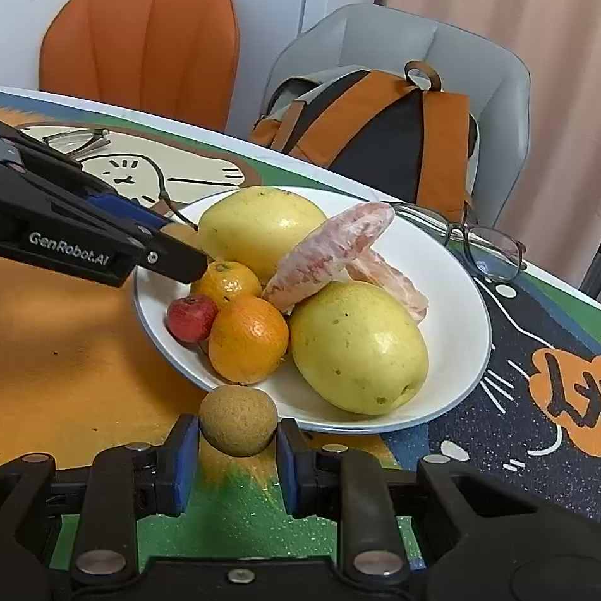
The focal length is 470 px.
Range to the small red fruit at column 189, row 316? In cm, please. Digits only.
23.1

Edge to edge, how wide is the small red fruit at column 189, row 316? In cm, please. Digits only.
2.4

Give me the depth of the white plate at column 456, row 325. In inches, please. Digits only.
10.2

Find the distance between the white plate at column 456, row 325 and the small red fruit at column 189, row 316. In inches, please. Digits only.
6.1

